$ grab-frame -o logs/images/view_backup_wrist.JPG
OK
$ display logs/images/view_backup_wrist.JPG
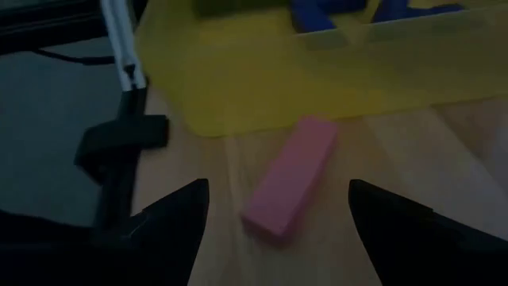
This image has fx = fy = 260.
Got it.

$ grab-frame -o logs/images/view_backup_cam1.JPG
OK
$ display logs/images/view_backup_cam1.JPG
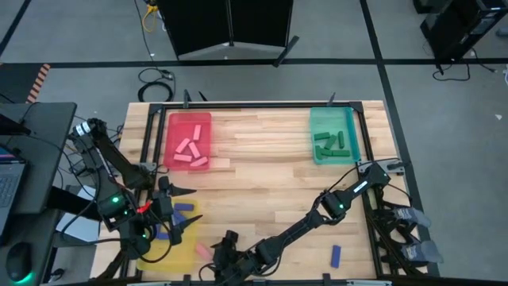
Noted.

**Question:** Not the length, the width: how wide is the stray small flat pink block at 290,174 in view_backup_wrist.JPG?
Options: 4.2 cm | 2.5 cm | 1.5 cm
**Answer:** 2.5 cm

